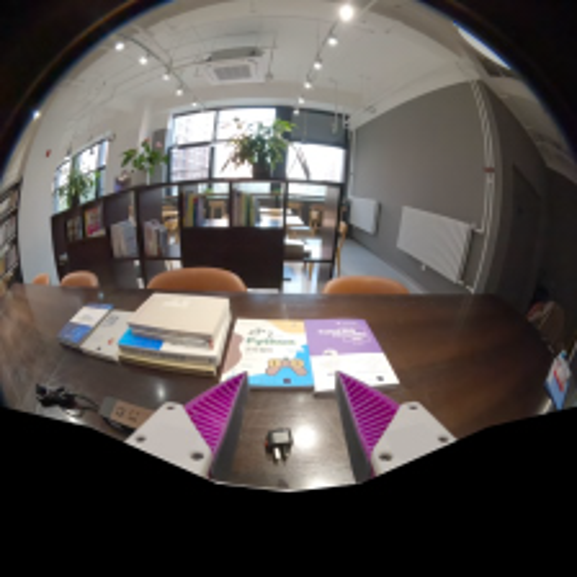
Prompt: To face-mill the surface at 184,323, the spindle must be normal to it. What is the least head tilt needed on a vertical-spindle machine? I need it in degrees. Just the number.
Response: 3

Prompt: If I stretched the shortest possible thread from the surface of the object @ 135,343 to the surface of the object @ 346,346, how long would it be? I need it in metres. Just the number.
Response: 0.19

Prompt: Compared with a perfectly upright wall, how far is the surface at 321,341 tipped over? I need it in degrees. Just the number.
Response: 89

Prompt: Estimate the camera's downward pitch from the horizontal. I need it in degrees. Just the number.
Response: 25

